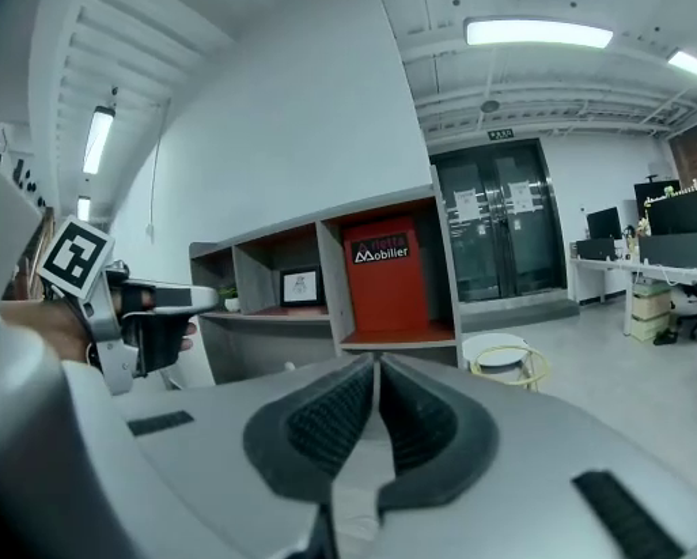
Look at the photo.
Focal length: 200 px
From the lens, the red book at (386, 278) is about 0.5 m away.
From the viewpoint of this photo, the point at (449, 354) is 0.5 m away.
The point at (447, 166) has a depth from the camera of 2.6 m.
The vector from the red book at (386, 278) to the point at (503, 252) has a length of 2.9 m.
